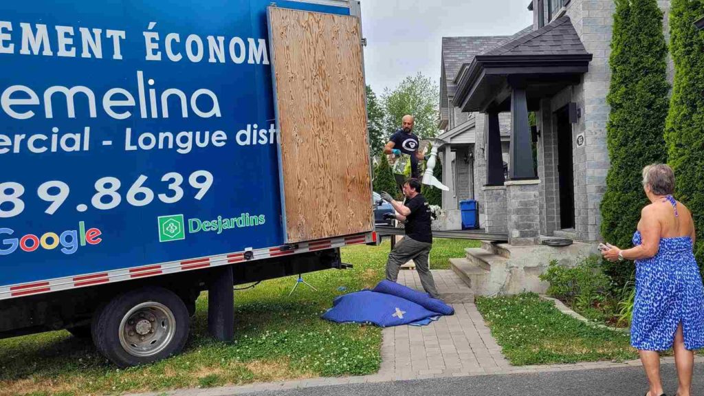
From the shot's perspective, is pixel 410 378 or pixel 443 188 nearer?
pixel 410 378

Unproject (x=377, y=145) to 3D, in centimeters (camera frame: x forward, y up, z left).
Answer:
(5412, 506, -242)

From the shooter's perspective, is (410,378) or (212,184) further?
(212,184)

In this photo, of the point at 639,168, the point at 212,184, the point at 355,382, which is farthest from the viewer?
the point at 639,168

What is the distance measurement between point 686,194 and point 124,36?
20.9 feet

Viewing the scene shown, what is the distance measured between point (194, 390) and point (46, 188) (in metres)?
2.15

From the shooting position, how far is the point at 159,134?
5422mm

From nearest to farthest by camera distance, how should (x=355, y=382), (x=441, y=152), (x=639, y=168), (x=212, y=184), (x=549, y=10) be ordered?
(x=355, y=382), (x=212, y=184), (x=639, y=168), (x=549, y=10), (x=441, y=152)

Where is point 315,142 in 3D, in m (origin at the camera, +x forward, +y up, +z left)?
(6.27, 0.62, 0.40)

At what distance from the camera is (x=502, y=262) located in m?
8.09

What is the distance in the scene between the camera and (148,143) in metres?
5.36

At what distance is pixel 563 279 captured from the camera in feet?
24.8

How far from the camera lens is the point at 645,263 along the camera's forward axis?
3.99 meters

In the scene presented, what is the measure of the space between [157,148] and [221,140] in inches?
26.0

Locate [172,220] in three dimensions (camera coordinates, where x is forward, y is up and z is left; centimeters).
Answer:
(547, -22, 174)

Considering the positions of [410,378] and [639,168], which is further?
[639,168]

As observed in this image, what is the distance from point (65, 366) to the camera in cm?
561

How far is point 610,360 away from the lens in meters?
5.09

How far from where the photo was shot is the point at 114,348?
526 cm

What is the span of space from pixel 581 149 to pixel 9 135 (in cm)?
765

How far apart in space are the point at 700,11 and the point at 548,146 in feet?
14.8

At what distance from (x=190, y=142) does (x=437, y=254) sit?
859 cm

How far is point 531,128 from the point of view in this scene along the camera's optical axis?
11898mm
